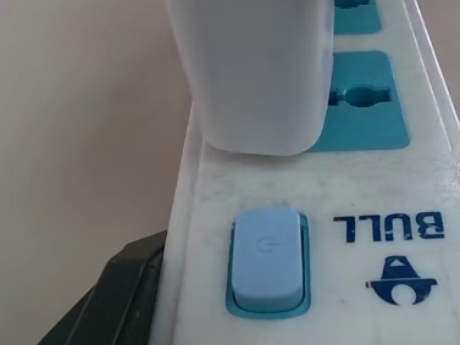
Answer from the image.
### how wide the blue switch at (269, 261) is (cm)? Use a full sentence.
From the image, the width of the blue switch at (269, 261) is estimated at 1.1cm.

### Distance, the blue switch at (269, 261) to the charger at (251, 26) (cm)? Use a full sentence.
The blue switch at (269, 261) and the charger at (251, 26) are 3.5cm apart.

